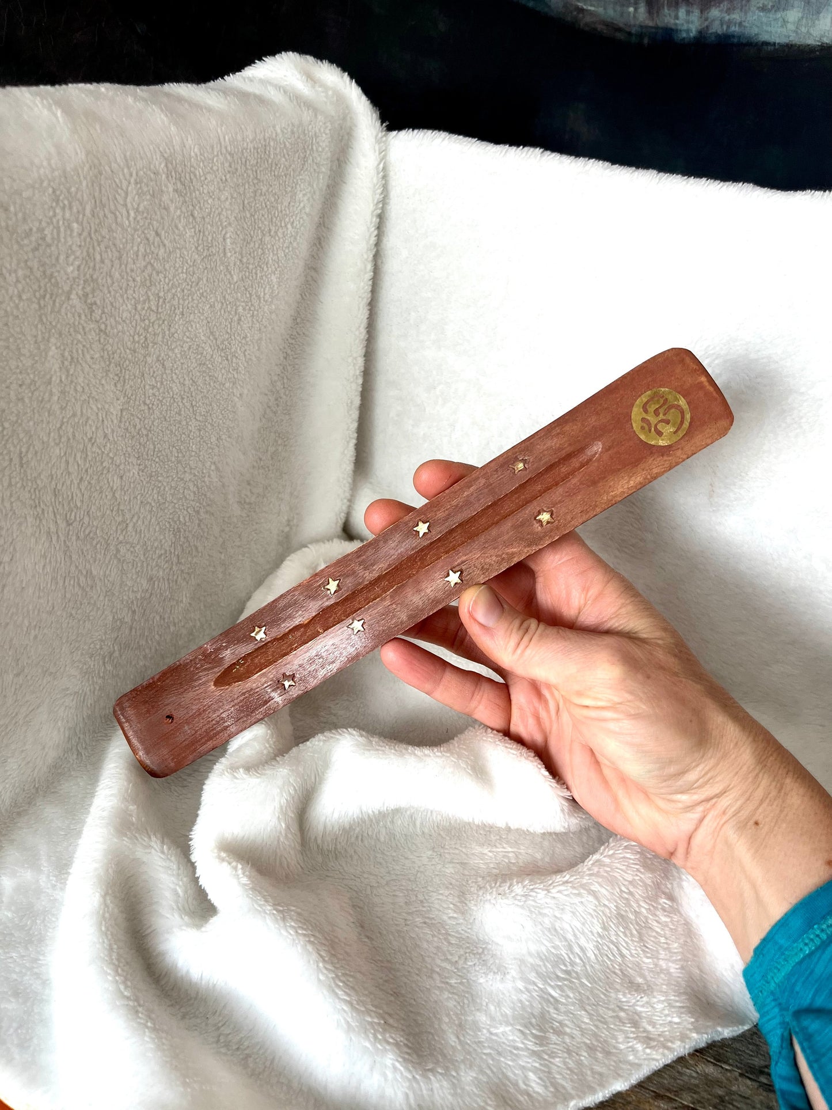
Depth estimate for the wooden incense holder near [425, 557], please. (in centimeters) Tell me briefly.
The wooden incense holder near [425, 557] is at a depth of 35.7 centimeters.
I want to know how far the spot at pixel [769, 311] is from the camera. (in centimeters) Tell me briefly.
Measured from the camera, the spot at pixel [769, 311] is 35.5 centimeters away.
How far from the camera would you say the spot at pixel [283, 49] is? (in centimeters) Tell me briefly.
Measured from the camera, the spot at pixel [283, 49] is 42.8 centimeters away.
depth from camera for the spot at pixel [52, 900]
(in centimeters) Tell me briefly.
The spot at pixel [52, 900] appears at a camera distance of 33.4 centimeters.
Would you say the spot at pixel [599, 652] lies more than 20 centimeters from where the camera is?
Yep.
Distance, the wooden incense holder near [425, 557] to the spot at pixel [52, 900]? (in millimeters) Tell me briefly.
The wooden incense holder near [425, 557] and the spot at pixel [52, 900] are 174 millimeters apart.
